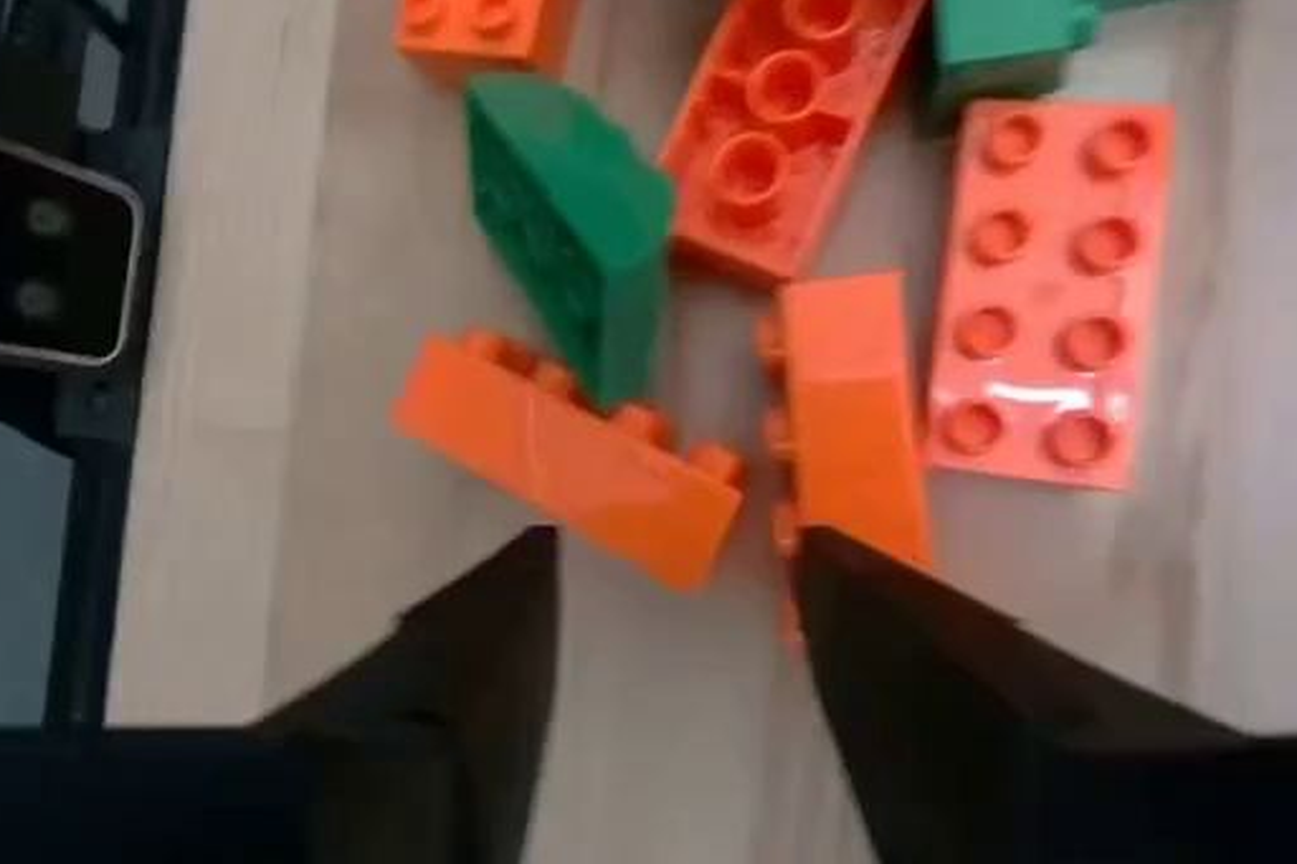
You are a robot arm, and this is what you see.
Prompt: Which of these two is further from the camera: the green square block at pixel (571, 196), the orange brick at pixel (796, 67)?
Response: the orange brick

Prompt: What's the real length of the orange block at pixel (1060, 158), longest dimension?
Response: 64 mm

